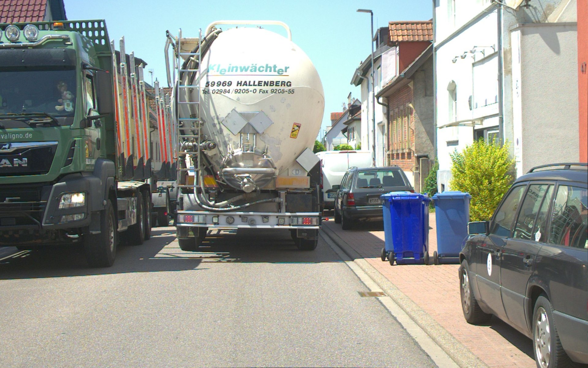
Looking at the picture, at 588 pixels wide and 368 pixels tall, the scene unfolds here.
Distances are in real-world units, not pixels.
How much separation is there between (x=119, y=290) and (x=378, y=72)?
42150 mm

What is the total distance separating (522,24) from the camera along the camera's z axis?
71.6 ft

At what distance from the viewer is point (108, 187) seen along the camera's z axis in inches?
615

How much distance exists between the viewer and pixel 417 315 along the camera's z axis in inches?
419

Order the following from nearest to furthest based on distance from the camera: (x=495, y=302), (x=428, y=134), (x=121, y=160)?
(x=495, y=302), (x=121, y=160), (x=428, y=134)

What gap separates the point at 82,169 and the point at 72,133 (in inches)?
22.3

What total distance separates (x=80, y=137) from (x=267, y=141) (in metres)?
2.90

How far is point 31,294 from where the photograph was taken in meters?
12.6

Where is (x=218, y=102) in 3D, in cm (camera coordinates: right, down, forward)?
(-114, -120, 1630)

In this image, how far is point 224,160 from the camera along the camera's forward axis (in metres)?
16.4

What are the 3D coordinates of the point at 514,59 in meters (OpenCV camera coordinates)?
(4.63, -2.49, 21.84)

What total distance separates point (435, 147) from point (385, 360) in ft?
93.9

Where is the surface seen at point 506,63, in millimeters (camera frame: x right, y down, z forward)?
(4650, -2497, 22713)

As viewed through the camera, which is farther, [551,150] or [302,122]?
[551,150]

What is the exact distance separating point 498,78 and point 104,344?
16418 mm

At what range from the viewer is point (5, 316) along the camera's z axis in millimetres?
10804

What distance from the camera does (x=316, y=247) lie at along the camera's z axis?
1848 centimetres

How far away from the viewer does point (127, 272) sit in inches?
580

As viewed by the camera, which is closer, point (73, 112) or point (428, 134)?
point (73, 112)

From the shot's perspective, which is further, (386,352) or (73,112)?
(73,112)

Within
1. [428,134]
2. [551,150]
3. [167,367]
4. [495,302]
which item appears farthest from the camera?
[428,134]

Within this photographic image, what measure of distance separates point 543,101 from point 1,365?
15339mm

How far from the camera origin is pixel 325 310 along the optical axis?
1107cm
